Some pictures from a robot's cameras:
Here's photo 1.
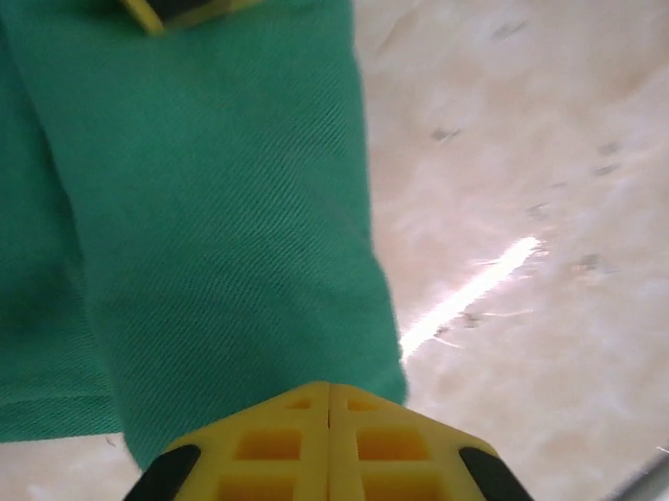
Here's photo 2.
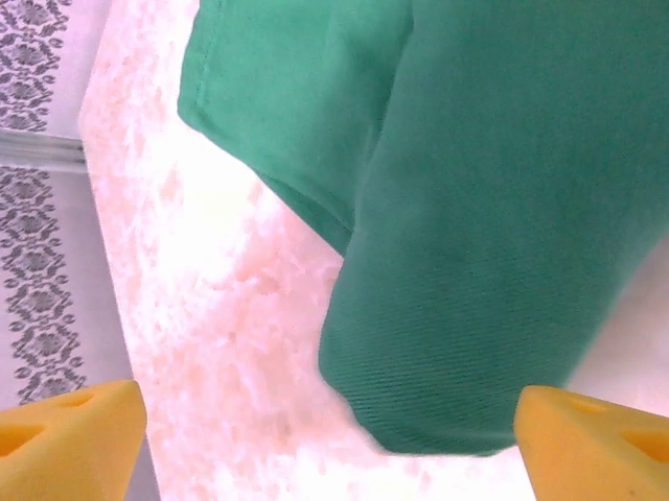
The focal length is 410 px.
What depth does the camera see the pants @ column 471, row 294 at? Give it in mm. 121 millimetres.
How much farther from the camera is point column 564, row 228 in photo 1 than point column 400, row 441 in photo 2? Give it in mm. 58 millimetres.
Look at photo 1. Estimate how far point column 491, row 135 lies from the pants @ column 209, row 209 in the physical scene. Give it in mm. 129 millimetres.
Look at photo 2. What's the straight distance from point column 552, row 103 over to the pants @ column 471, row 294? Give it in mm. 58 millimetres.
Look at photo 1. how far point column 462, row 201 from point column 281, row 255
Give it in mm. 100 millimetres.
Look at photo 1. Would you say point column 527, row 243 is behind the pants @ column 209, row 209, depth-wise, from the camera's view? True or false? True.
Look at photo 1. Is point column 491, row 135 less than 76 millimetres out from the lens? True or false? False.
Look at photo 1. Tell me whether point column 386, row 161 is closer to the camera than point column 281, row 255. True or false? False.
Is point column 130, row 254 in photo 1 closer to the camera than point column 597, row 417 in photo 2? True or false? False.
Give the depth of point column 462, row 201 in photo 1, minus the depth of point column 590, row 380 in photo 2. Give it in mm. 33 millimetres.
